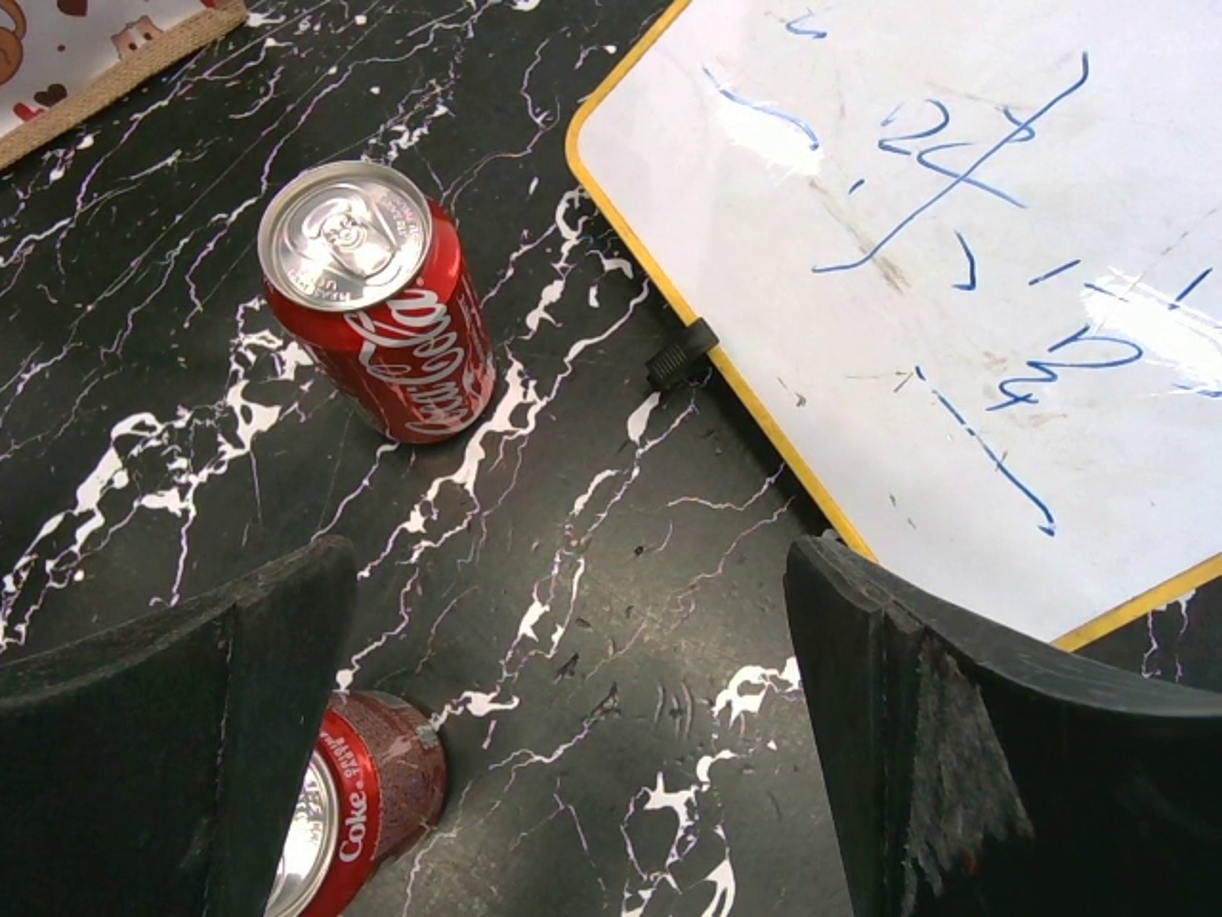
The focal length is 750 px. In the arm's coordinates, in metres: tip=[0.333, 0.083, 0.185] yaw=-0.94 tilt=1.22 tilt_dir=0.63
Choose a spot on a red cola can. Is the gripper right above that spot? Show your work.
Red cola can: at (367, 281)
Spot straight below the gripper: (584, 642)
Gap right in the image ~ -0.065 m
Gap up in the image ~ 0.094 m
Image right, in the arm's axes = (cos(yaw), sin(yaw)) = (cos(-0.94), sin(-0.94)) = (0.590, -0.808)
Image up, in the arm's axes = (-sin(yaw), cos(yaw)) = (0.808, 0.590)
Move = gap right * image right + gap up * image up = -0.065 * (0.590, -0.808) + 0.094 * (0.808, 0.590) = (0.038, 0.108) m
Target = tip + move = (0.333, 0.083) + (0.038, 0.108) = (0.371, 0.191) m
Length of the move = sqrt(0.038**2 + 0.108**2) = 0.114 m
Lined up (within 0.02 m)? 0.114 >= 0.02, so no
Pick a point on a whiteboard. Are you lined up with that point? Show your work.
Whiteboard: at (936, 218)
Spot straight below the gripper: (584, 642)
Gap right in the image ~ 0.131 m
Gap up in the image ~ 0.142 m
Image right, in the arm's axes = (cos(yaw), sin(yaw)) = (cos(-0.94), sin(-0.94)) = (0.590, -0.808)
Image up, in the arm's axes = (-sin(yaw), cos(yaw)) = (0.808, 0.590)
Move = gap right * image right + gap up * image up = 0.131 * (0.590, -0.808) + 0.142 * (0.808, 0.590) = (0.192, -0.022) m
Target = tip + move = (0.333, 0.083) + (0.192, -0.022) = (0.525, 0.061) m
Length of the move = sqrt(0.192**2 + (-0.022)**2) = 0.193 m
Lined up (within 0.02 m)? 0.193 >= 0.02, so no
